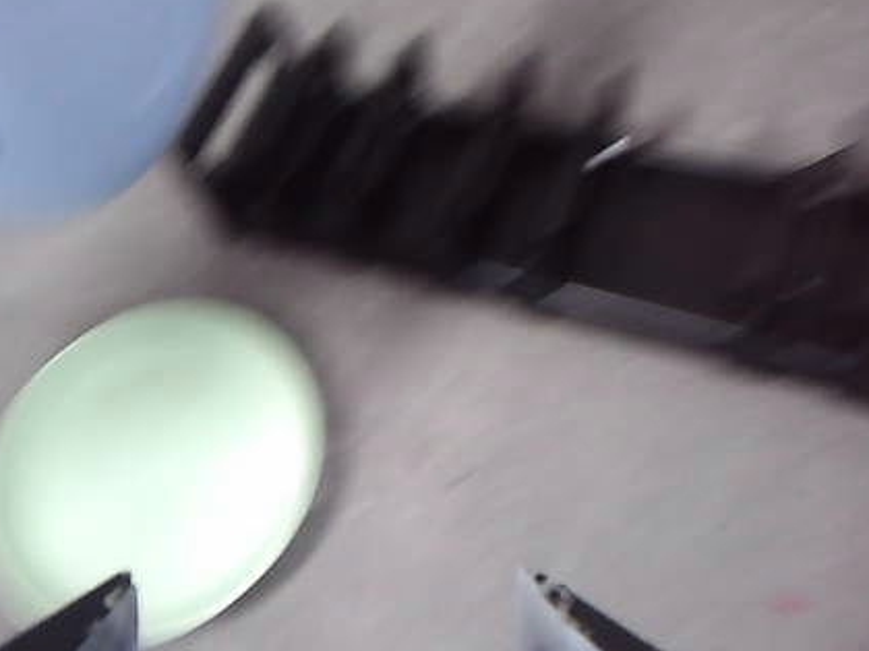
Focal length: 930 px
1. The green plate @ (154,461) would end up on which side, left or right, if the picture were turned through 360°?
Left.
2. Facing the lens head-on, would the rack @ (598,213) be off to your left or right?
Left.
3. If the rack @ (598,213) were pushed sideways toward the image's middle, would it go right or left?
Left.
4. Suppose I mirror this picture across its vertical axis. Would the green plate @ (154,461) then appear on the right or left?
Right.
